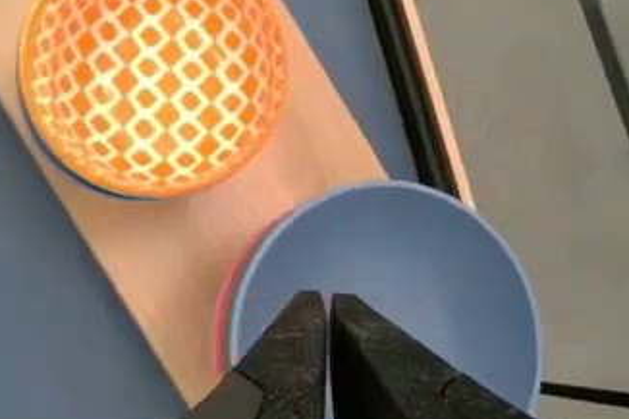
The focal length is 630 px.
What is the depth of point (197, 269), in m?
0.379
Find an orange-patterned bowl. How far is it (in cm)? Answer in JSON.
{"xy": [153, 56], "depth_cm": 29.4}
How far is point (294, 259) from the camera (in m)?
0.299
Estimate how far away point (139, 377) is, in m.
0.392
